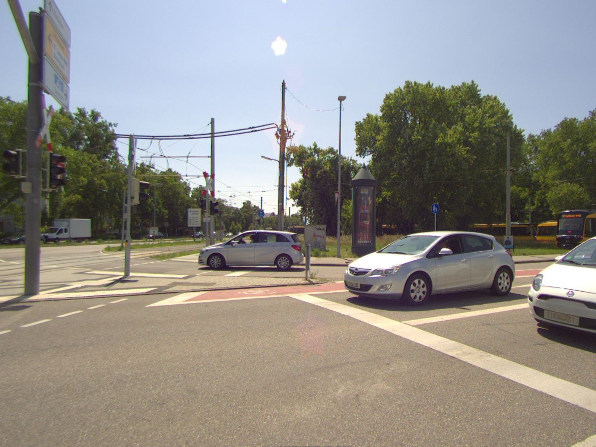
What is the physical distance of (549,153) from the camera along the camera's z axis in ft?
234

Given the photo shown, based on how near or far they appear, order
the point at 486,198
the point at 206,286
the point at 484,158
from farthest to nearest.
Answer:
the point at 486,198 → the point at 484,158 → the point at 206,286

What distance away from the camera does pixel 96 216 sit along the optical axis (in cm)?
7007

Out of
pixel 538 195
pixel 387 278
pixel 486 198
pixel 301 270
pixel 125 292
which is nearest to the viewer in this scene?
pixel 387 278

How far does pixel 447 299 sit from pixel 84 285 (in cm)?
876

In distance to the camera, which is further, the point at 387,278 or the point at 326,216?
the point at 326,216

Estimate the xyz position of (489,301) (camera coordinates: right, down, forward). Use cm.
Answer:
(393, 154, 736)

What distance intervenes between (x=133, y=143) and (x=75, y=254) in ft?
39.8

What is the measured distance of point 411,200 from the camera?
41.7m

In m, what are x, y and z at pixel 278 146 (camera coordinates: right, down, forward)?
(-1.29, -4.85, 24.15)

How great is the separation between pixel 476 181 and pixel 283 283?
37014mm

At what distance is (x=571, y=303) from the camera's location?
475cm

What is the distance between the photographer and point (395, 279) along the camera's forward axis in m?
7.07

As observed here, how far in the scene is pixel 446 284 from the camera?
299 inches

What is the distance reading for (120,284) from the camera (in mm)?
9858

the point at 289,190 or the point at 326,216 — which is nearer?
the point at 326,216

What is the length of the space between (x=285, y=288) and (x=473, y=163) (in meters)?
35.1

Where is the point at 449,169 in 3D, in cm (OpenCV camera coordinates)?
(1545, -529, 3674)

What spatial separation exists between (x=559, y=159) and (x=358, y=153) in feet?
146

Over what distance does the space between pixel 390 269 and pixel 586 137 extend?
250ft

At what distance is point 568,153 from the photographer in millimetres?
63010

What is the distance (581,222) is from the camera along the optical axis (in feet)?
116

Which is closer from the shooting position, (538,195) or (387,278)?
(387,278)
